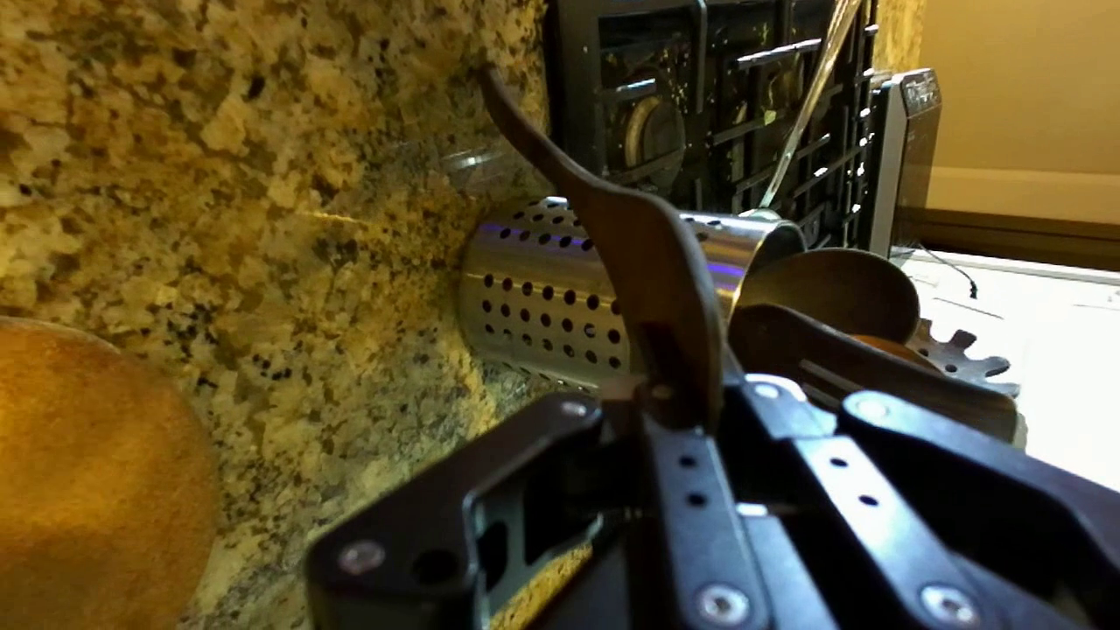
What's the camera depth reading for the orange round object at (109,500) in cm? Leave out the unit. 25.7
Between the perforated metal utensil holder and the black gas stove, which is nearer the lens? perforated metal utensil holder
